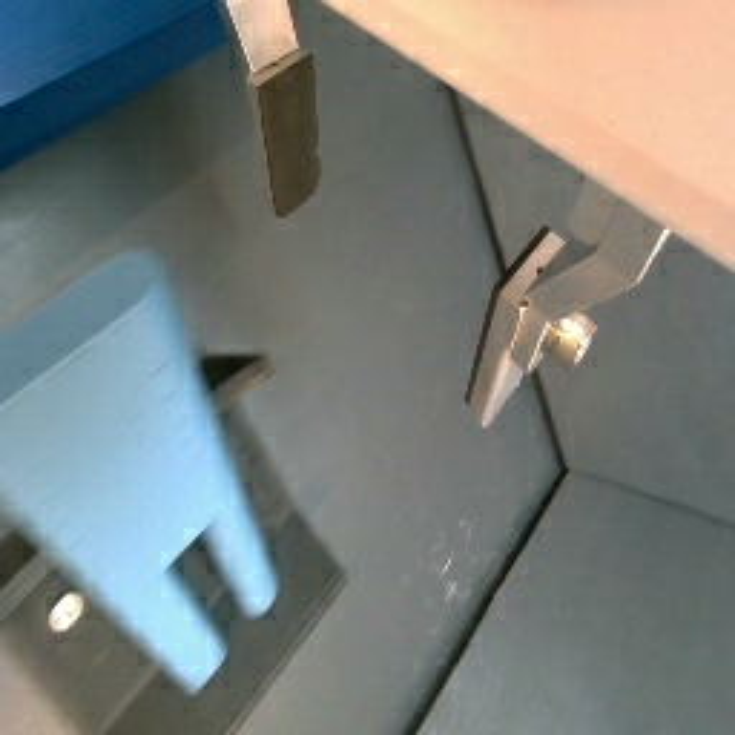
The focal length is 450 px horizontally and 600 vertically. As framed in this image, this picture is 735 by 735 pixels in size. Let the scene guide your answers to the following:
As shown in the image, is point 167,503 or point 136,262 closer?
point 136,262

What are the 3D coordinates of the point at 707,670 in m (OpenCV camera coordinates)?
(0.249, 0.162, 0.317)

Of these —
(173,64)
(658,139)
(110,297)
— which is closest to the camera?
(658,139)

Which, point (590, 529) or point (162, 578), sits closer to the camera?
point (162, 578)

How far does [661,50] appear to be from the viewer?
0.200 feet

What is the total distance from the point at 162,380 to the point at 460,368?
0.776 ft

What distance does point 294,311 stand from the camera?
0.249 meters

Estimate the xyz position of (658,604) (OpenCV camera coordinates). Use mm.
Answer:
(226, 134, 334)

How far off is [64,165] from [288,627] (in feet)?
0.608

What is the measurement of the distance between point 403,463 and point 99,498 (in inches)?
7.88

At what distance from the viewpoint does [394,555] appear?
290mm

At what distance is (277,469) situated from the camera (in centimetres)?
24.5

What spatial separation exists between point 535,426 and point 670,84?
32.9cm

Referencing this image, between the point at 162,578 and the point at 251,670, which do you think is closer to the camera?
the point at 162,578

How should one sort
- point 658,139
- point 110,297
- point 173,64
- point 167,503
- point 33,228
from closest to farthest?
point 658,139 < point 110,297 < point 167,503 < point 33,228 < point 173,64

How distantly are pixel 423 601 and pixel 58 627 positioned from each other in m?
0.211

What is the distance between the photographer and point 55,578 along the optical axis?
7.22 inches

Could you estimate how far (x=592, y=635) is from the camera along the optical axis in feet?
1.056

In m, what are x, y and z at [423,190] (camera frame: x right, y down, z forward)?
(0.043, -0.088, 0.299)

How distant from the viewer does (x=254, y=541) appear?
190 mm

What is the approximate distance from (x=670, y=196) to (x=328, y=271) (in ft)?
0.674

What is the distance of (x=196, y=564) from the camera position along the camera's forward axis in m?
0.215

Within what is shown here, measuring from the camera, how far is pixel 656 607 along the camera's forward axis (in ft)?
1.095
